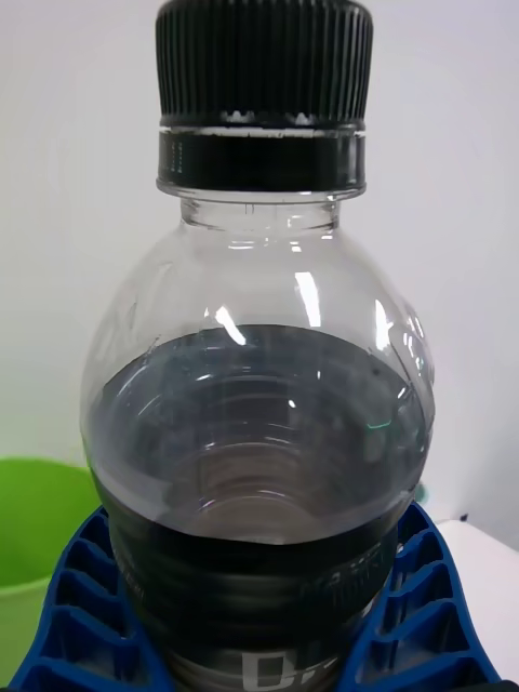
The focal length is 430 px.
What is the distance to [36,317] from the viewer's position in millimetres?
358

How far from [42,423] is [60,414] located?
16mm

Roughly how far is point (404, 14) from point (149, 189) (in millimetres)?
352

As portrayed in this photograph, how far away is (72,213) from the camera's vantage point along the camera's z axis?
35.7 cm

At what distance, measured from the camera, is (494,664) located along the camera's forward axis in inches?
21.34

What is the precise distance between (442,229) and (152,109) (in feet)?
1.430

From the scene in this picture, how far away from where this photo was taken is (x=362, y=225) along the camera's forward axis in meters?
0.537

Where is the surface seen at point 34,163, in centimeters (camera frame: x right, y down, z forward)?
(-17.7, -14.6, 33.3)

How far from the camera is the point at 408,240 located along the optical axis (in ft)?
1.923

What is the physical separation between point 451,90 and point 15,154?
19.75 inches

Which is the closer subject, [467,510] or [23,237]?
[23,237]

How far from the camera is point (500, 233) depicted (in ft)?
2.195

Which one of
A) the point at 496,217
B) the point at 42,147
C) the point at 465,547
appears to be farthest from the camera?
the point at 465,547

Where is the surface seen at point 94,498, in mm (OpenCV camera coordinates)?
(-143, 132, 369)

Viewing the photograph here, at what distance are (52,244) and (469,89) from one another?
0.539 meters

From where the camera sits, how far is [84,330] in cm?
38.1

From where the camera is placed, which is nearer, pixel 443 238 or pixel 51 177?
pixel 51 177

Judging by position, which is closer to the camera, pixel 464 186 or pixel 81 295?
pixel 81 295

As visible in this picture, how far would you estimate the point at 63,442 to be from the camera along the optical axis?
15.59 inches

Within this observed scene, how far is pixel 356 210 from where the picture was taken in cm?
52.4

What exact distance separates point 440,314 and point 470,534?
50.3 cm

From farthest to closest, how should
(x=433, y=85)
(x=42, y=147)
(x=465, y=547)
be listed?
(x=465, y=547) > (x=433, y=85) > (x=42, y=147)

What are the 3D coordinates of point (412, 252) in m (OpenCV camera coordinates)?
(0.218, -0.135, 0.596)
